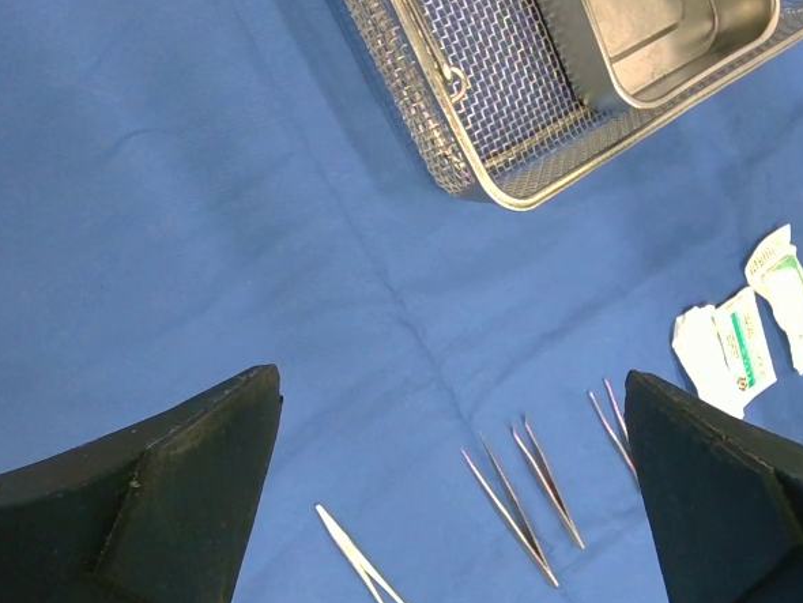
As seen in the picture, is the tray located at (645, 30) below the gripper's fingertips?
no
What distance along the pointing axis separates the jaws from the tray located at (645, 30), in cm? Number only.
32
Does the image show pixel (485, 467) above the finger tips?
no
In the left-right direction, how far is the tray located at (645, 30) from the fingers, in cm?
13 right
